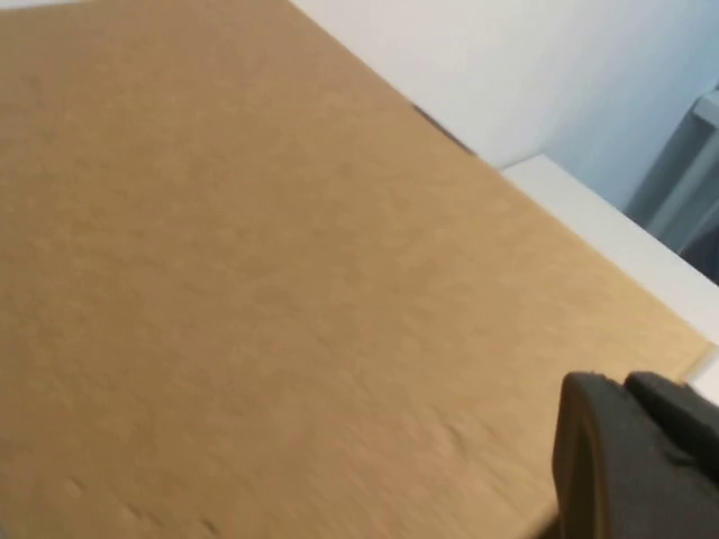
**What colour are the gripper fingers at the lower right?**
They are dark grey, nearly black.

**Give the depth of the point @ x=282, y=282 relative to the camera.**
11.6 in.

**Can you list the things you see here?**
I see a large flat brown surface, dark gripper fingers at the lower right, and some pale and grey surfaces behind.

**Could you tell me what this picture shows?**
It's a slightly blurry close-up of a plain, flat surface filling most of the view, with part of a gripper in the bottom right corner and paler background at the top and right.

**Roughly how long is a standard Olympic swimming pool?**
About 50 metres.

